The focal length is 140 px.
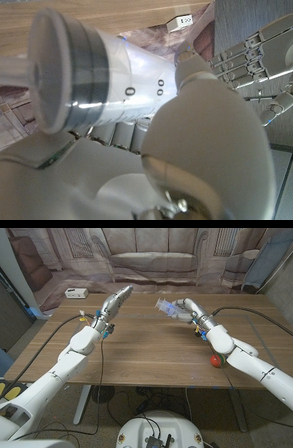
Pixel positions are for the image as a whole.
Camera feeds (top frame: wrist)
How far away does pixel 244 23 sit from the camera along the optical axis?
5.173ft

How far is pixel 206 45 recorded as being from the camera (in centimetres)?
94.6

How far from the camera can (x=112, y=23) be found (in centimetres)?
47.5

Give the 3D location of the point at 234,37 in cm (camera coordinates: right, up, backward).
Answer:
(95.5, 73.8, -166.5)

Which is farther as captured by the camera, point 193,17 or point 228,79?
point 193,17

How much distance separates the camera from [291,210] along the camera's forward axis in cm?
122.1

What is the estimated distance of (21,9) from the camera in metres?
0.234

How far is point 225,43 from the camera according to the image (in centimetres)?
173.0

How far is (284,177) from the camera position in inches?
58.29

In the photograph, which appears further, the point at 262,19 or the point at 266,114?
the point at 262,19

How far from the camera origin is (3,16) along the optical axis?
231mm

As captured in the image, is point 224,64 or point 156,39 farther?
point 156,39

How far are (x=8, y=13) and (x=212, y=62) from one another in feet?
1.351

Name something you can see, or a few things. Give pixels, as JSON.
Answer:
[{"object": "syringe barrel", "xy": [117, 73]}, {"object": "black plunger seal", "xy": [77, 70]}]

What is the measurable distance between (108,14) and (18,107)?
1.213ft

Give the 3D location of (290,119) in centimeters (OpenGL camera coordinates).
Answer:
(155.7, -10.0, -168.4)

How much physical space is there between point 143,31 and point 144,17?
5.73 inches

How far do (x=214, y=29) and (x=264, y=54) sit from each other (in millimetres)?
791
